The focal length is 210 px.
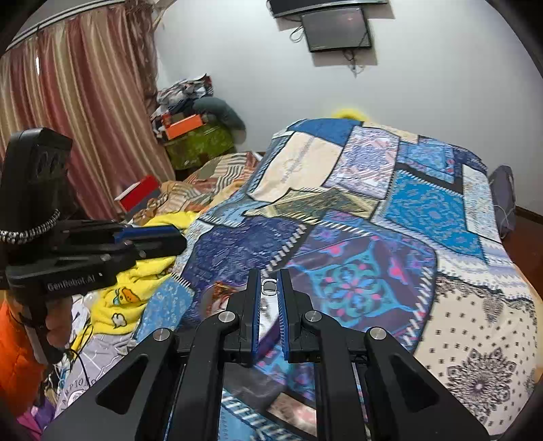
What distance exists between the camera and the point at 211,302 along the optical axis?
0.233 metres

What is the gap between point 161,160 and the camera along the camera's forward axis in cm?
165.0

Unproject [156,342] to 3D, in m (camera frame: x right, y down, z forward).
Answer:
(-0.039, 0.042, 0.060)

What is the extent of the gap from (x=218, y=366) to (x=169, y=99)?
1879 mm

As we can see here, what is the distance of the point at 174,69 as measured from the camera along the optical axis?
150.8cm

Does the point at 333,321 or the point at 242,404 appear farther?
the point at 242,404

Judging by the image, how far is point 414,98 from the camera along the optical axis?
33.22 inches

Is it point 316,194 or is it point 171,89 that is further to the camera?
point 171,89

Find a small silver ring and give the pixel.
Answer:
(270, 286)

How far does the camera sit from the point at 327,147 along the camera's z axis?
598mm

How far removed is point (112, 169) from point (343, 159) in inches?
69.24

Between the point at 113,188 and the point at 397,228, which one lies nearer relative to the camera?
the point at 397,228

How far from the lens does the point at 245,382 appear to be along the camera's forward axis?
17.2 cm

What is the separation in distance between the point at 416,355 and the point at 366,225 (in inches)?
8.25

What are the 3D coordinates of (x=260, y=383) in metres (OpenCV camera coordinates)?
(-0.004, 0.163, 0.170)

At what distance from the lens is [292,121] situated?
142.0cm

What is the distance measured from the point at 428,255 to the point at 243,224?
322 millimetres

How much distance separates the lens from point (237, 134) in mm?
1745
